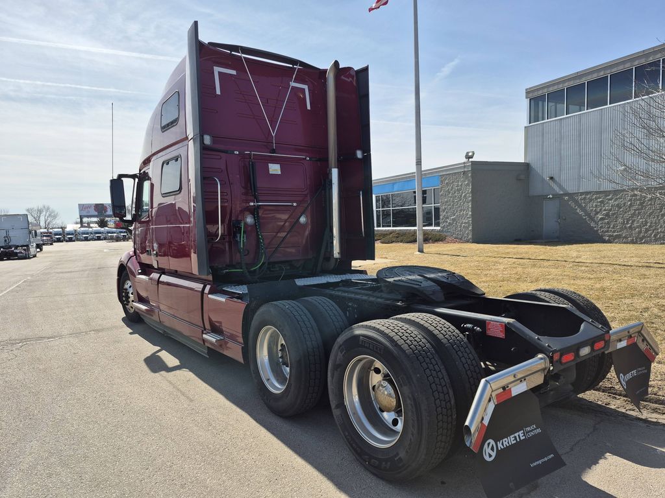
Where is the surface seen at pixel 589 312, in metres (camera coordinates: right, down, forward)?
(2.16, 0.53, 3.74)

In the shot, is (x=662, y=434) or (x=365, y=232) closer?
(x=662, y=434)

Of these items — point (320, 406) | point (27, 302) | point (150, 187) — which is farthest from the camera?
point (27, 302)

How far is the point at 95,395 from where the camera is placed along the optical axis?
4453mm

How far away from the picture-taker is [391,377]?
111 inches

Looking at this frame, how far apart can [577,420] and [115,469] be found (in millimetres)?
3503

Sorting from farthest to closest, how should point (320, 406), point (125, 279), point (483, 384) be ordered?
point (125, 279) > point (320, 406) > point (483, 384)

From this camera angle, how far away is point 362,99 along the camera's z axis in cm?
571

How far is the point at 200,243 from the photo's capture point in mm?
4789

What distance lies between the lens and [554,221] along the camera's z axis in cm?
2147

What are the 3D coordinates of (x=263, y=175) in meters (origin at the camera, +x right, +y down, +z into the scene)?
(-0.83, -0.89, 5.39)

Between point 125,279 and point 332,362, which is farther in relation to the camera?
point 125,279

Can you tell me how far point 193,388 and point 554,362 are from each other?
11.3 feet

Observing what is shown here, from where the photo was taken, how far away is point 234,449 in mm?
3285

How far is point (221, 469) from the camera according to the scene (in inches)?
118

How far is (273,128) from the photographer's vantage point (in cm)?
550

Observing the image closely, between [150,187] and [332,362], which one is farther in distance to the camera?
[150,187]

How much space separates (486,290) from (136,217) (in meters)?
6.43

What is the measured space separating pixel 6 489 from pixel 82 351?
3565mm

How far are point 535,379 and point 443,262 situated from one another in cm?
1159

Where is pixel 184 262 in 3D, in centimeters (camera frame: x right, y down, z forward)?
(-182, 17, 546)

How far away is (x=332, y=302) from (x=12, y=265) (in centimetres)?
2753

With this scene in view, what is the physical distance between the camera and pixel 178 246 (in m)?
5.55
